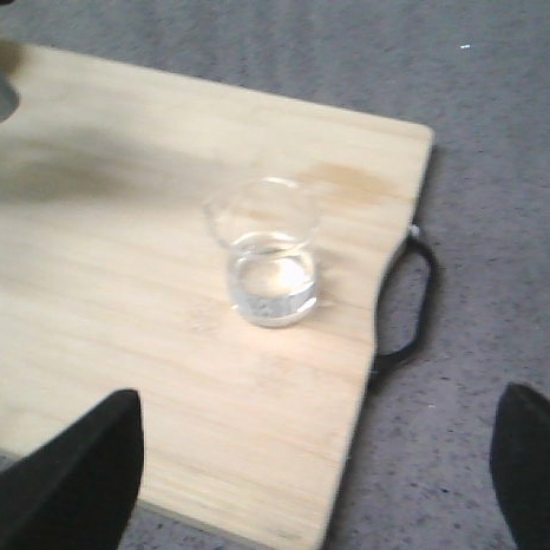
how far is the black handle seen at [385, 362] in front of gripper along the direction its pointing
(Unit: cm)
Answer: 14.6 centimeters
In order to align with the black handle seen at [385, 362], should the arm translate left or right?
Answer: right
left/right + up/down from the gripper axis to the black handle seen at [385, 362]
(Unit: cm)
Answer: right: 2.9 centimeters, then down: 6.8 centimeters
